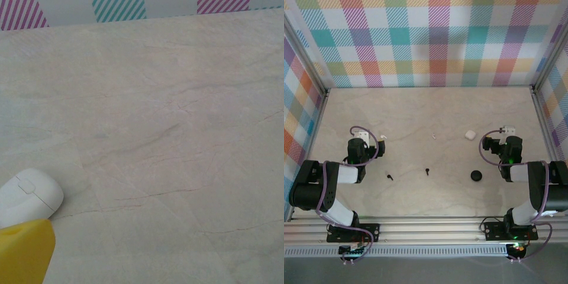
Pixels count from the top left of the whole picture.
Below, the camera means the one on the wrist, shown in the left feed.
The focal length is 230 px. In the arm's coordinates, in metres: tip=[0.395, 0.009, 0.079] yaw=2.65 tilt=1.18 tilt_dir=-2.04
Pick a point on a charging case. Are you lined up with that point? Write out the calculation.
Charging case: pixel (26, 197)
Spot straight below the gripper: (176, 271)
Error right in the image ~ -0.103 m
Error up in the image ~ 0.044 m
Image right, in the arm's axes = (cos(yaw), sin(yaw)) = (cos(2.65), sin(2.65)) = (-0.882, 0.472)
Image up, in the arm's axes = (-sin(yaw), cos(yaw)) = (-0.472, -0.882)
Move = error right * image right + error up * image up = -0.103 * (-0.882, 0.472) + 0.044 * (-0.472, -0.882) = (0.070, -0.087) m
Target = tip + move = (0.395, 0.009) + (0.070, -0.087) = (0.465, -0.078) m
Length of the move = sqrt(0.070**2 + (-0.087)**2) = 0.112 m
Lined up (within 0.02 m)? 0.112 >= 0.02, so no
